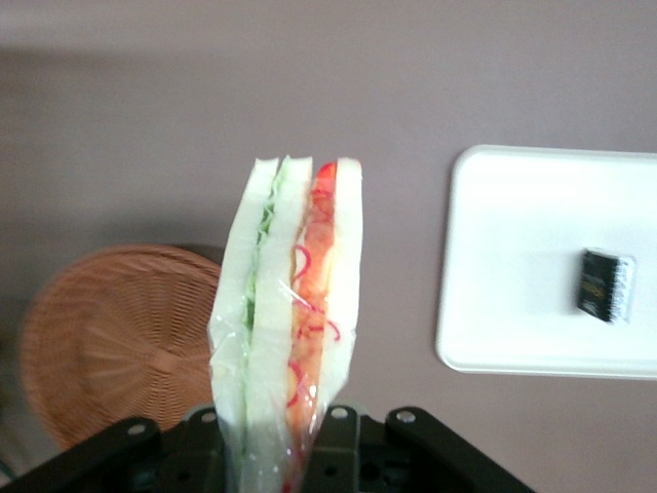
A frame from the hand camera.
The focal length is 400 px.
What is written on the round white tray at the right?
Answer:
The white tray at the right isn't round; it is rectangular with rounded corners, and no writing is visible on the tray itself.
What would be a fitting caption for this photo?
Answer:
A black gripper holds a plastic-wrapped sandwich above a grey surface, with a woven basket and a white tray nearby.
Estimate the real-world distance between the tray near (512,267) and the basket near (113,344). Answer in mm. Answer in JSON.
Answer:
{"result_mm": 484}
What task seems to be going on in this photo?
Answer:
Moving a wrapped sandwich with a gripper
Could you tell me how far apart point (464,219) and the sandwich near (293,339) really are? Answer in mm. Answer in JSON.
Answer:
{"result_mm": 381}
